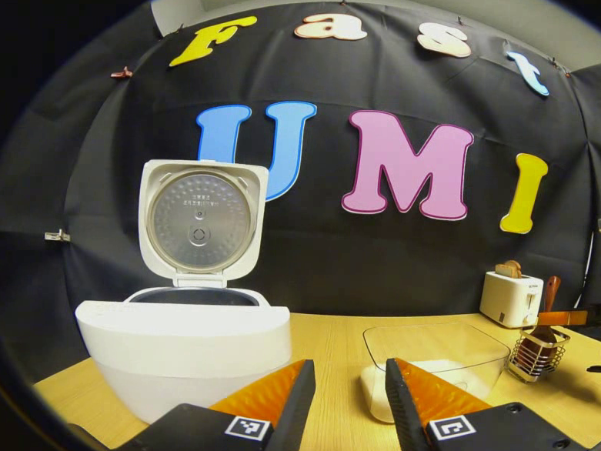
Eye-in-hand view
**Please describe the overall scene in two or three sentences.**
A white rice cooker with its lid raised stands on a light wooden table, with a clear container, a white toaster holding bread and a wire basket of utensils to its right. Behind the table hangs a black cloth decorated with large colourful letters. The two black and orange fingers of a gripper are visible at the bottom of the view.

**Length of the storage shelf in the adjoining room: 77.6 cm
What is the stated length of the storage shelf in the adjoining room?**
The stated length of the storage shelf is 77.6 cm.

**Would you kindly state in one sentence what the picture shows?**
The picture shows a gripper facing a wooden table with an open white rice cooker, a clear container, a toaster and a basket of utensils before a black cloth bearing colourful letters.

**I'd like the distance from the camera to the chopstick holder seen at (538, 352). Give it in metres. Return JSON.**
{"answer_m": 0.213}

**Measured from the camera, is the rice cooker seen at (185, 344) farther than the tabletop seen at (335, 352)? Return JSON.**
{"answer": false}

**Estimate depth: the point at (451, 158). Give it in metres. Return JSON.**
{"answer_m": 0.542}

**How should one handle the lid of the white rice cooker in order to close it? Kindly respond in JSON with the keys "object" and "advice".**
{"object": "rice cooker lid", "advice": "Ensure that nothing obstructs the opening, then swing the lid down gently on its hinge and press lightly until it is shut."}

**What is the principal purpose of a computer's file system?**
A file system organises how data is stored on and retrieved from a storage device.

